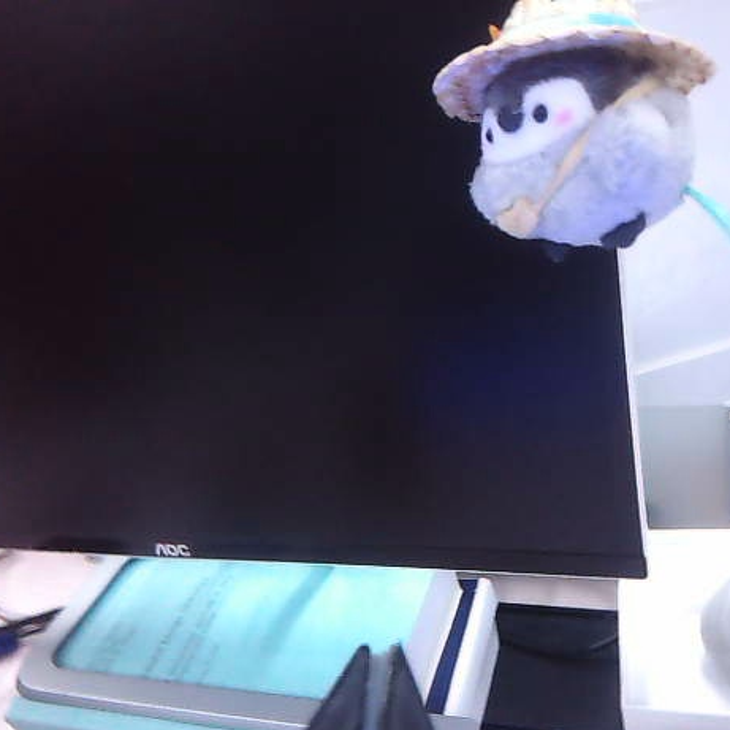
After a pan to centre the monitor near 235,323 that stops halfway, on which side of centre does the monitor near 235,323 remain, right or left? left
If the goal is to get the plush penguin near 575,94 farther from the photo's vertical midline, should I tap its left or right side? left
With x increasing to the right across the image, is the x-coordinate of the monitor near 235,323 less than that of the plush penguin near 575,94? yes
Suppose the lens is sharp at the distance of the monitor near 235,323. Is the plush penguin near 575,94 blurry from being in front of the focus or behind the focus? in front of the focus
